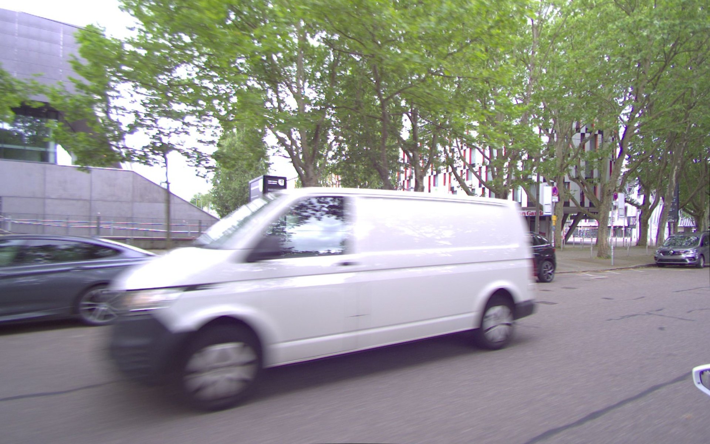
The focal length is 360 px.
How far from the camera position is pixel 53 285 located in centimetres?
565

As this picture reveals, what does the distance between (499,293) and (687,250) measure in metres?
19.7

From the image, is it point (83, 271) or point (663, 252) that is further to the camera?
point (663, 252)

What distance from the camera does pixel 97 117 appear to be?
15.9m

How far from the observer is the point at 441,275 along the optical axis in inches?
166

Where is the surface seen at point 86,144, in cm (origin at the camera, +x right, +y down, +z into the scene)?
(-1045, -297, 1404)

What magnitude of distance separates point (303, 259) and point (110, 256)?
4.58 m

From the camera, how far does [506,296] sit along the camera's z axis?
15.9 ft

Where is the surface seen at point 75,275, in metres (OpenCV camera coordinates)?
(-4.49, 0.78, 5.80)

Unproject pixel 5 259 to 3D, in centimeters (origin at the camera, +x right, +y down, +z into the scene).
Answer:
(-530, 50, 547)

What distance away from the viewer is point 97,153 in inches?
651

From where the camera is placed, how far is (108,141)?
1535cm

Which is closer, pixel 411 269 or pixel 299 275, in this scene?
pixel 299 275

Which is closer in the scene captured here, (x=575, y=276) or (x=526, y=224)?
(x=526, y=224)

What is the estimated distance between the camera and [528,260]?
5.05m

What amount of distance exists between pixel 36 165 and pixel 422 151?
2921 centimetres

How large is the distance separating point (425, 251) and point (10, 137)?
147 ft

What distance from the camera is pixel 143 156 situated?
60.3 ft

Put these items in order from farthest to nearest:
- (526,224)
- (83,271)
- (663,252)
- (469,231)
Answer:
(663,252)
(83,271)
(526,224)
(469,231)

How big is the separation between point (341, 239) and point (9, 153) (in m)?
43.8

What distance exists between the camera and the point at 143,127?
1784cm

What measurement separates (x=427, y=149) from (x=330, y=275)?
19.8m

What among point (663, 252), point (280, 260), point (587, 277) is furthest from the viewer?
point (663, 252)
